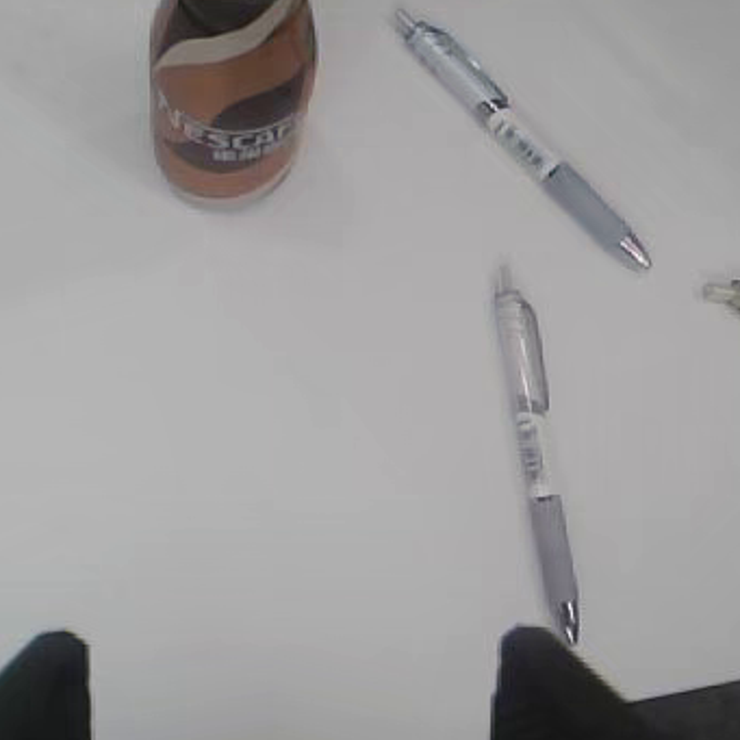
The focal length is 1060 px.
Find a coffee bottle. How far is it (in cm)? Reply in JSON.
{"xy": [233, 48], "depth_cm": 32.7}
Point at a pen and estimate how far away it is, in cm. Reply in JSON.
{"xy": [435, 46], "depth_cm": 44.5}
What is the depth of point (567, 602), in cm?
40.0
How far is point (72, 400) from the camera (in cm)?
40.2
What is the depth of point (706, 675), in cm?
40.7
